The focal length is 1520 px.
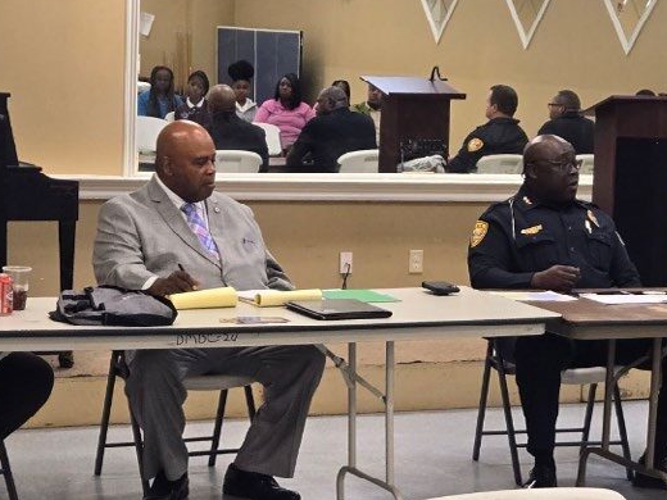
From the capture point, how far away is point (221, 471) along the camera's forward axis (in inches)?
204

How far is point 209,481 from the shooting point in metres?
5.06

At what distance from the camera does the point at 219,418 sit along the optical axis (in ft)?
16.9

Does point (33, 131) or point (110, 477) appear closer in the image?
point (110, 477)

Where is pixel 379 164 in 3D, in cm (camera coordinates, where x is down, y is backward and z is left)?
(-46, -814, -24)

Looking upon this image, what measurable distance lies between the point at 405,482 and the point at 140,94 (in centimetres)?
328

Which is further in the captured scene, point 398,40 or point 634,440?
point 398,40

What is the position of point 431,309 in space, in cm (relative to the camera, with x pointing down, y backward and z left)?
(18, -451, -29)

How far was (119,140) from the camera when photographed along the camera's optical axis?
7.71 meters

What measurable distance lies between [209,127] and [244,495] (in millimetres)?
3439

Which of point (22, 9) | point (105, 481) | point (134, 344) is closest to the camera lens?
point (134, 344)

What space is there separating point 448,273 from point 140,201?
3.55 m

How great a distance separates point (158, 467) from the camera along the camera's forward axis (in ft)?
15.2

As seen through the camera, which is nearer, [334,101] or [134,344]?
[134,344]

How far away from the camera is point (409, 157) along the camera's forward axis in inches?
322

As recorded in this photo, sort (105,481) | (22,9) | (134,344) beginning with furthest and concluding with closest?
1. (22,9)
2. (105,481)
3. (134,344)

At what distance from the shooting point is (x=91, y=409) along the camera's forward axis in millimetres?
5896

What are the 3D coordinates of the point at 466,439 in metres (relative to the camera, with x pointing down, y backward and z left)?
(0.72, -5.80, -0.51)

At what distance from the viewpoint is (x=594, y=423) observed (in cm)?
618

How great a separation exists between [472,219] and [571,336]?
3872 millimetres

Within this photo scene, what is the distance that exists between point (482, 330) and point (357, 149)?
3870mm

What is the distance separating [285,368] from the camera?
468cm

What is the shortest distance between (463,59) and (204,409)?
308 centimetres
